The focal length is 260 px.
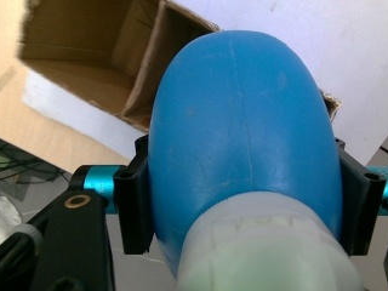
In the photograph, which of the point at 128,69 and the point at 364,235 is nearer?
the point at 364,235

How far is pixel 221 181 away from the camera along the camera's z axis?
0.244 ft

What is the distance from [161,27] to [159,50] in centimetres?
2.1

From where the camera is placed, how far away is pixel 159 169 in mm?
84

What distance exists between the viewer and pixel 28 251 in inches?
2.76

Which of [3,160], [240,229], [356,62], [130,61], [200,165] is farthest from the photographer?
[3,160]

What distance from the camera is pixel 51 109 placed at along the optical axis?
1.405 ft

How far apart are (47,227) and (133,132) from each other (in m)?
0.36

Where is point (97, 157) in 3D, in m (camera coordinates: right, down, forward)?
(-0.159, 0.019, 0.449)

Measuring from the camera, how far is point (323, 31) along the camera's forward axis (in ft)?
1.05

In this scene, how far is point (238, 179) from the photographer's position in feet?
0.24

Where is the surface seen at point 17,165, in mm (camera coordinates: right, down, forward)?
(-777, 88, 1218)

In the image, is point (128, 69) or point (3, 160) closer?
point (128, 69)

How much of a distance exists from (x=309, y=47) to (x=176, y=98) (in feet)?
1.01

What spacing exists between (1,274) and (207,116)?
0.06 m

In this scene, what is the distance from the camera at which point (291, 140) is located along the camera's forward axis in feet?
0.25

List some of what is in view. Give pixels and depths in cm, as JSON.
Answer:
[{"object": "bottle", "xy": [248, 140], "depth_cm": 7.5}]

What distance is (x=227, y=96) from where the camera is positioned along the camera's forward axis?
3.17 inches
